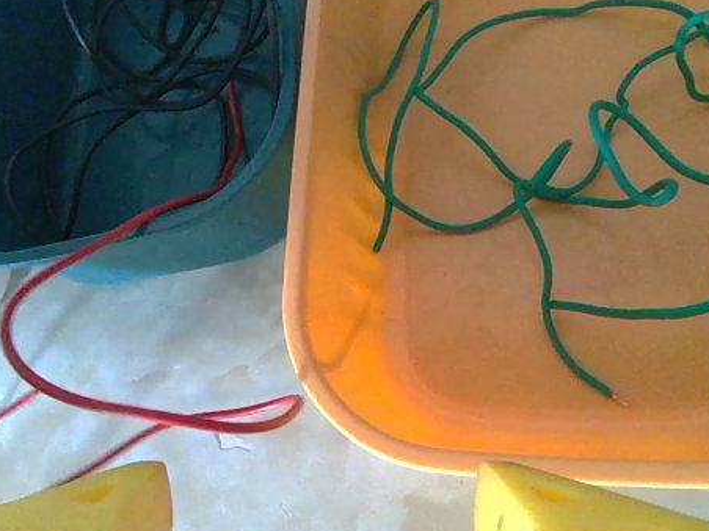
Operator: The orange tray near <316, 160> and the point at <563, 293>: distance (mm)? Format: JSON
Robot: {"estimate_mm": 101}
Operator: Where along the depth axis is the orange tray near <316, 160>, counting from the camera (mm)? Format: JSON
Robot: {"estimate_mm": 207}
Operator: Range to the point at <118, 121> (mm)? Format: JSON
Robot: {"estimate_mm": 293}
Operator: Please tell me the depth of the teal tray near <193, 246> as seen from the camera. Give it in mm. Format: JSON
Robot: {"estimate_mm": 236}
Operator: Tell me which of the point at <563, 293> and the point at <505, 55> is more distant from the lens. Format: JSON
Robot: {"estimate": "point at <505, 55>"}
Operator: From the camera's point of view, is the point at <424, 339> more than 110 millimeters away? Format: JSON
Robot: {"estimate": true}
Operator: How far away does the point at <72, 334> sit from the point where this was shot (mm)? Format: JSON
Robot: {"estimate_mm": 286}
Operator: How far off is the point at <181, 97> from whoever took this picture (mm)? Format: JSON
Robot: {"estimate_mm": 314}
